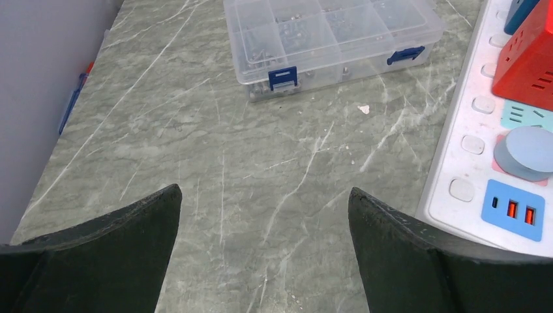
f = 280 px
How far is the red adapter in front of your fingers, counting only the gripper's forward direction? In inches, please. Answer in JSON. Answer: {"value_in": 3.9}
how far is the power strip away from the gripper tips
In inches, please. Answer in JSON. Answer: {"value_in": 6.1}
What's the sideways correction so the jaws line up with the red adapter? In inches, please. Answer in JSON. Count right as positive. Answer: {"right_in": 7.6}
